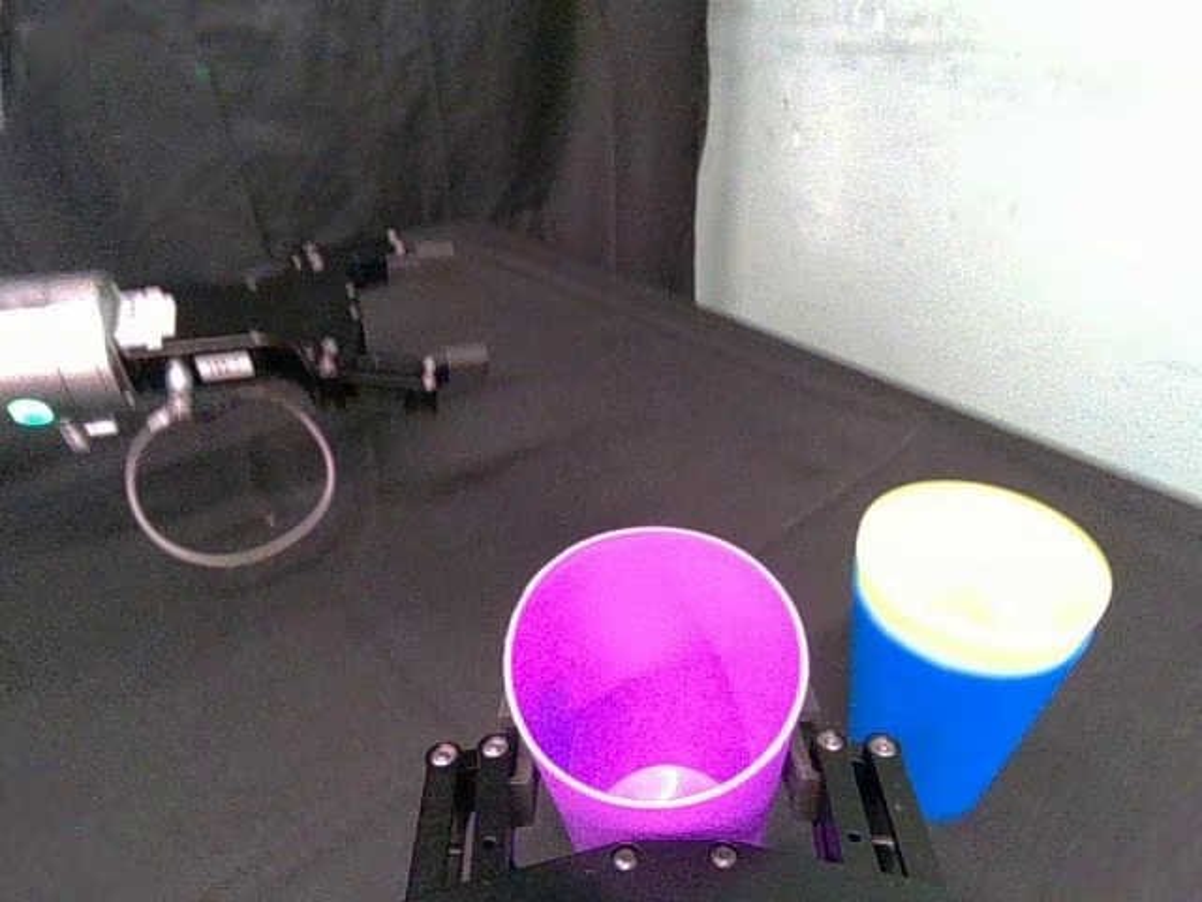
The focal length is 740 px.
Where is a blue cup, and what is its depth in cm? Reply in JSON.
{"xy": [958, 722], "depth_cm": 19.7}
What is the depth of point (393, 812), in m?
0.245
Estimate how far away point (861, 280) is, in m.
0.780
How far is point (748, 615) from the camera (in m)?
0.170
